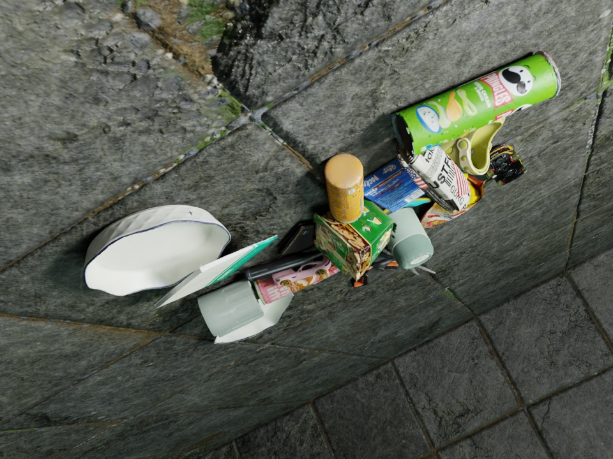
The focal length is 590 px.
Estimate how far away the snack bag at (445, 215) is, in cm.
122.4
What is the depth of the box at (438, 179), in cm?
94.4
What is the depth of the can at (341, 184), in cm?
92.7
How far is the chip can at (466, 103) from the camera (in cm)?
84.3
